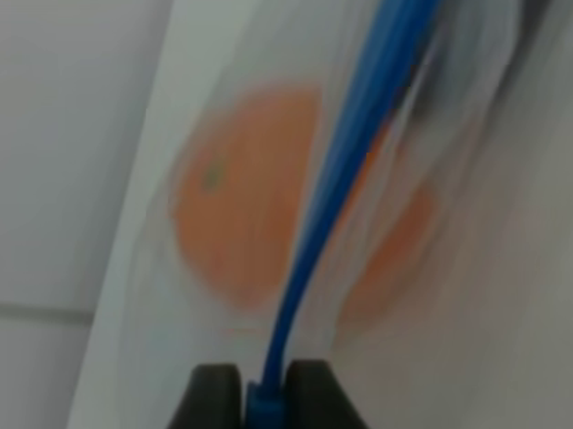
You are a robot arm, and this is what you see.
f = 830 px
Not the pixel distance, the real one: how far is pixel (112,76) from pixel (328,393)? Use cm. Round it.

40

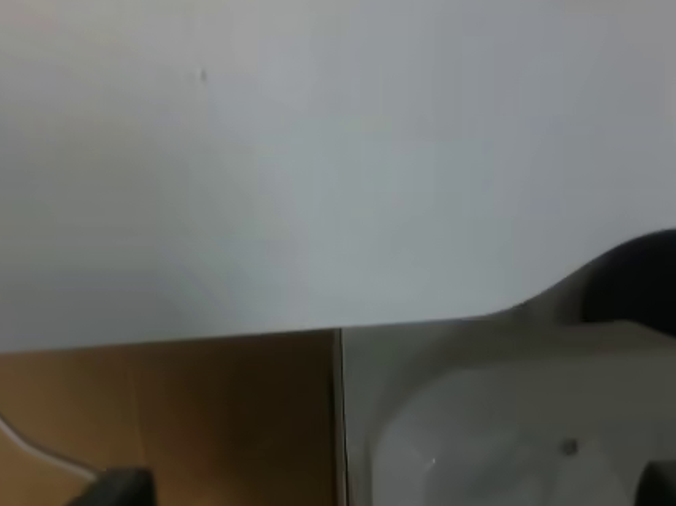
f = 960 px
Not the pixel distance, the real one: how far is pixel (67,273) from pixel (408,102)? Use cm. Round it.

10

